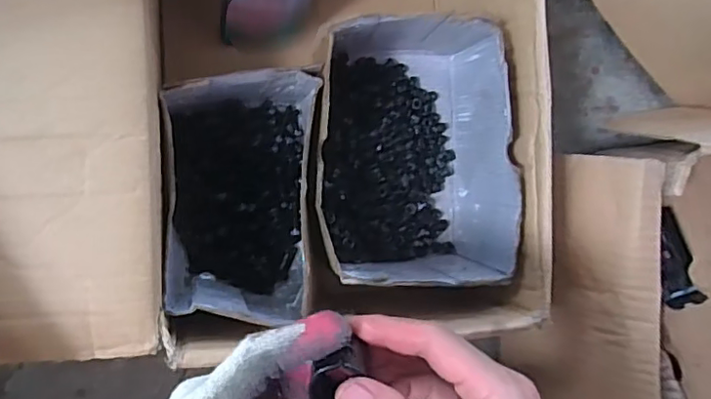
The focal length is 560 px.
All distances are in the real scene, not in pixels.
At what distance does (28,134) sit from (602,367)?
0.475 meters

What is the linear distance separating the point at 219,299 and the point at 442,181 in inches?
9.53

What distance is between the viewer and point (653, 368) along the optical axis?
498mm

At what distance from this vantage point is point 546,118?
0.456 m

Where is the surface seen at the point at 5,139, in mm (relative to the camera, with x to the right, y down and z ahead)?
(-230, -38, 331)

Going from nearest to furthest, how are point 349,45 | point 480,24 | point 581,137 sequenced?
point 480,24 → point 349,45 → point 581,137

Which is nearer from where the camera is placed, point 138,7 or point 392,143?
point 138,7

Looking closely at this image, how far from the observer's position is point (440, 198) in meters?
0.559

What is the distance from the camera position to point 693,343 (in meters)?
0.570

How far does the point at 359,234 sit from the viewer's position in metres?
0.497

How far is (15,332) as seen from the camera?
13.53 inches

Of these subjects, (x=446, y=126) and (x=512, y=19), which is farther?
(x=446, y=126)

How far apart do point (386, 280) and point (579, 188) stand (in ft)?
0.626

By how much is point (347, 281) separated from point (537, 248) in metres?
0.148

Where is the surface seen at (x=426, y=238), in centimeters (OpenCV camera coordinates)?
(6.1, 3.4, 55.1)

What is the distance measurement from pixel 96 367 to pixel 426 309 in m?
0.300

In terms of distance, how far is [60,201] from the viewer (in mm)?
343

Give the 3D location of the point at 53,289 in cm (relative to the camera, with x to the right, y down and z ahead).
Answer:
(-19.9, 6.0, 34.6)

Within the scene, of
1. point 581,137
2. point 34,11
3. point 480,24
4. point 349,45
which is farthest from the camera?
point 581,137

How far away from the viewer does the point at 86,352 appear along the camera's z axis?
0.357 metres

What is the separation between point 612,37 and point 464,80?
188 millimetres

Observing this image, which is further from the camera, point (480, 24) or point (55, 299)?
point (480, 24)

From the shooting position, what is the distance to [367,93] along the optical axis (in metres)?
0.507
